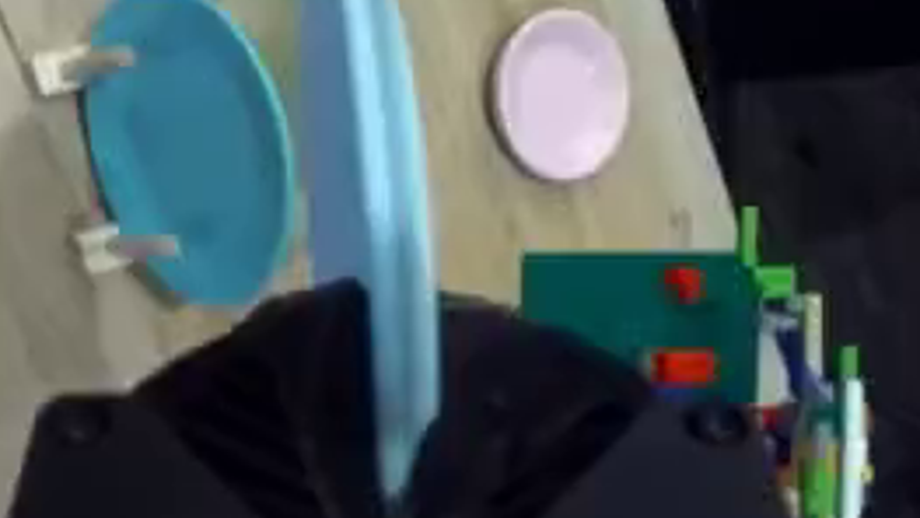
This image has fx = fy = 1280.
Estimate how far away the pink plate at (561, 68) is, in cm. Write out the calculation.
Actual size ≈ 7.8 cm
Opposite edges: (561, 12), (561, 180)
Size in pixels = 180 - 12 = 168 px
Distance = focal length * actual size / size in pixels = 1280 * 7.8 / 168 = 59.4 cm
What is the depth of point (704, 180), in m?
0.668
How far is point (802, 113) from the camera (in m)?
1.982
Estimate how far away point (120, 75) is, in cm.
45.2
